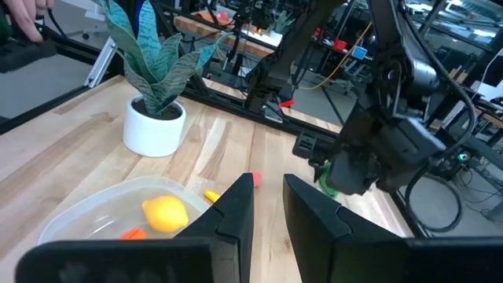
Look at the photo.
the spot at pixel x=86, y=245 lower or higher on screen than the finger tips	lower
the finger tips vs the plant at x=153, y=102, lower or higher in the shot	lower
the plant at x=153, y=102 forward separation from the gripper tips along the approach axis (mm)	308
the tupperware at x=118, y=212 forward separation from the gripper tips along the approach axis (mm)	160
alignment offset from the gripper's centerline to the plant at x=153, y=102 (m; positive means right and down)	-0.16, 0.03
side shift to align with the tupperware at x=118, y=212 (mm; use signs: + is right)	-169
